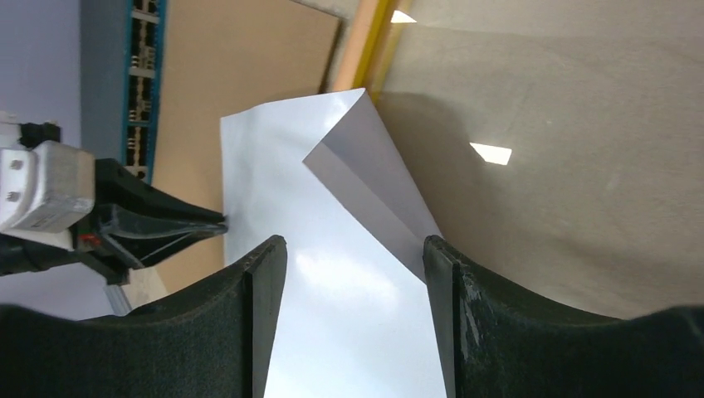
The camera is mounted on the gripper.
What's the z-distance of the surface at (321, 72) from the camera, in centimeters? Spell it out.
twenty-five centimetres
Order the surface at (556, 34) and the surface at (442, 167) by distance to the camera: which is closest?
the surface at (556, 34)
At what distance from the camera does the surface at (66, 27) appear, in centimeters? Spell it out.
sixty-one centimetres
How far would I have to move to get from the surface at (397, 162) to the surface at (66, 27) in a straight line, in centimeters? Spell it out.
seventy-three centimetres
